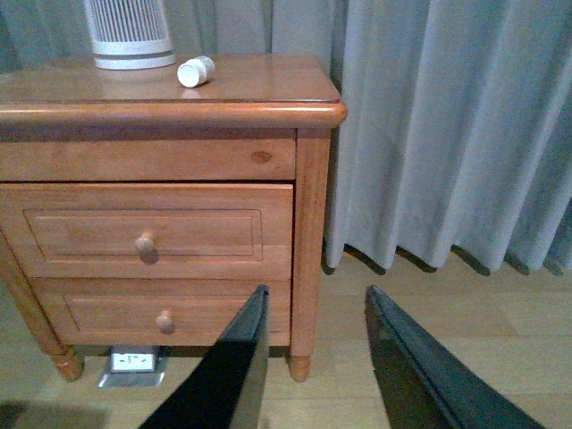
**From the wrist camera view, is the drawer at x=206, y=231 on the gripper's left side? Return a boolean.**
true

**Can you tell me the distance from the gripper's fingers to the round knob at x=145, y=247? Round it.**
41 centimeters

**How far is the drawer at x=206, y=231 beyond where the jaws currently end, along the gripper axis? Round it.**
31 centimeters

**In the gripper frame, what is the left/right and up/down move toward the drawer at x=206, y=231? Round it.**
left 11 centimeters and down 17 centimeters

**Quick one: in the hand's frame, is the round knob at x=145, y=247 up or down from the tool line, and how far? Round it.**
down 19 centimeters

